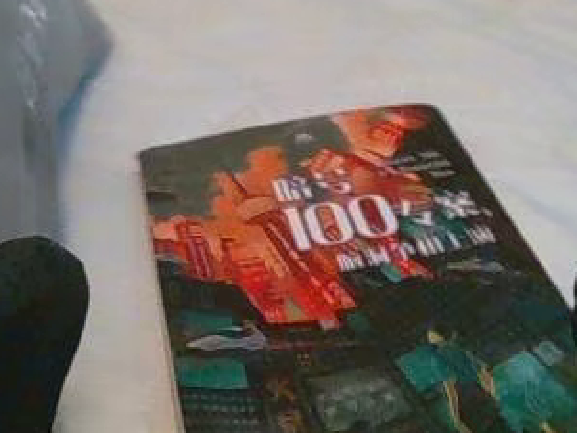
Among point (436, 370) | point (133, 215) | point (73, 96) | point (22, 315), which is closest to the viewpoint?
point (22, 315)

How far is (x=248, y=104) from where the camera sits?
15.41 inches

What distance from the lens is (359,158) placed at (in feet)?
1.131

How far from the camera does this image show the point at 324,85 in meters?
0.409

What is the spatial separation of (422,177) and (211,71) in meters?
0.141

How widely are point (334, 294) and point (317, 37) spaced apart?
0.206m

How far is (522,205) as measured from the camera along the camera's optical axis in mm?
341

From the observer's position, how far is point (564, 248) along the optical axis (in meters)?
0.323

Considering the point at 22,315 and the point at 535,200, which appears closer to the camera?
the point at 22,315

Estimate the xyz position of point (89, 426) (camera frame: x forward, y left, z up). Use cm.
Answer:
(24.8, 6.4, -6.8)

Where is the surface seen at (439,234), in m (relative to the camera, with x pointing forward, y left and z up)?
(0.310, -0.061, -0.008)

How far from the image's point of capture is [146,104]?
38.8 cm

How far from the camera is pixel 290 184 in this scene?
0.332 meters

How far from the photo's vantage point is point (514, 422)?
9.85 inches

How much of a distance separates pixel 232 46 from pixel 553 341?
247mm

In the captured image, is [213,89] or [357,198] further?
[213,89]

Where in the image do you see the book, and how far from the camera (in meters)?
(369,341), 0.272 meters

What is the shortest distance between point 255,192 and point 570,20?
257 millimetres
